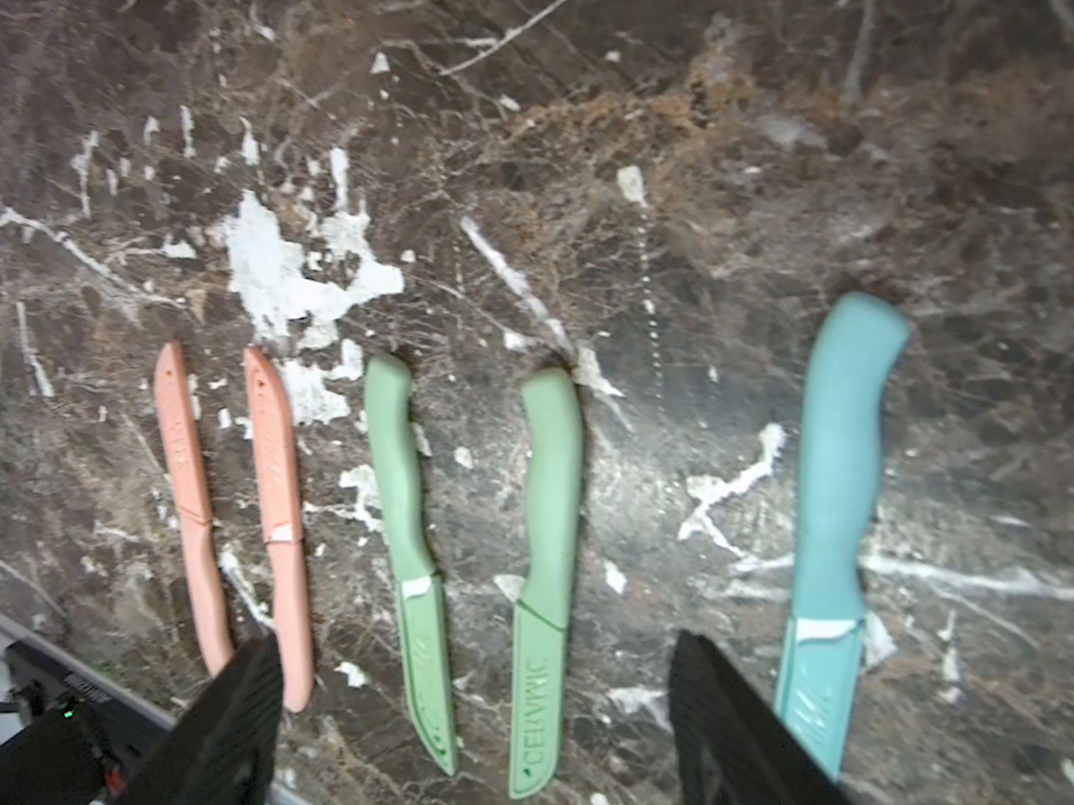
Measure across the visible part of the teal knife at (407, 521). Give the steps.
Real size ~ 17.2 cm
Opposite edges: (383, 354), (443, 770)
Size in the image = sqrt((443 - 383)**2 + (770 - 354)**2) = 420 px
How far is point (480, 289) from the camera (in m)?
0.217
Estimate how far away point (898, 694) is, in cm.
17.9
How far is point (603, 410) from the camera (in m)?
0.204
